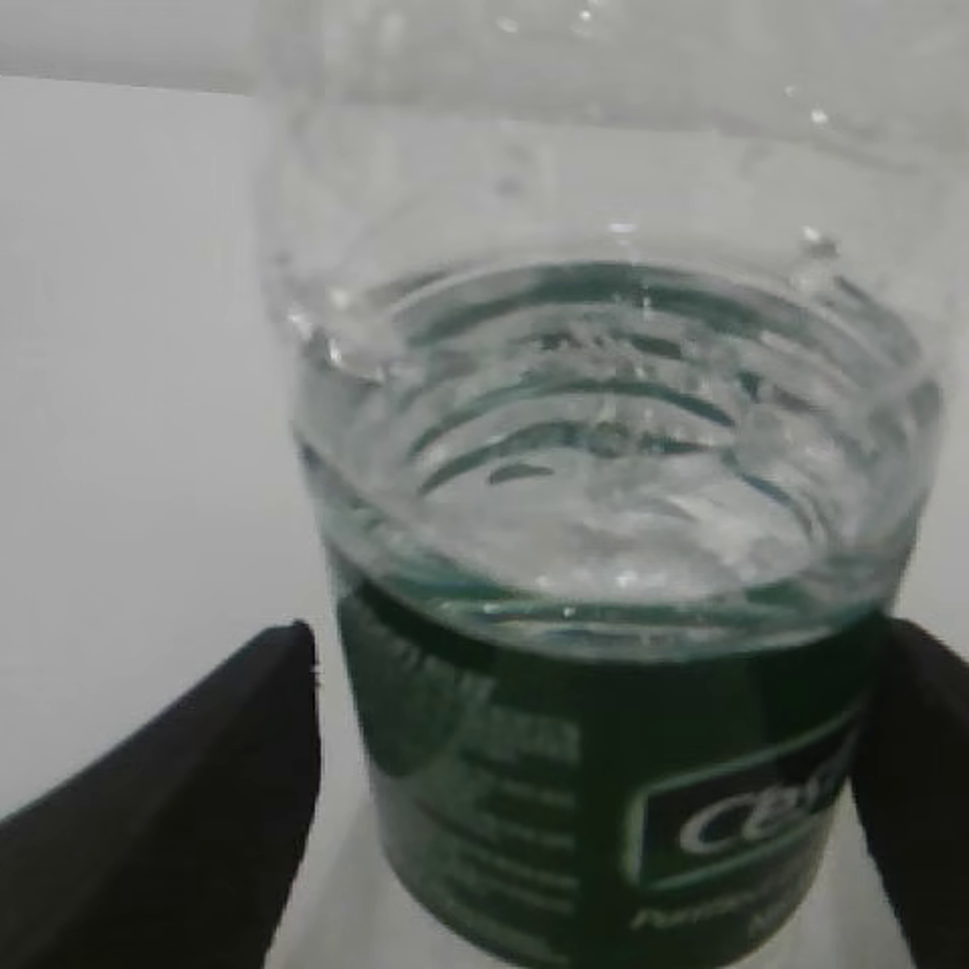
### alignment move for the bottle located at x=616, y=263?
1.5 centimetres right / 0.1 centimetres up

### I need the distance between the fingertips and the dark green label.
3.3 centimetres

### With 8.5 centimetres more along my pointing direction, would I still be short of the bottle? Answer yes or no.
yes

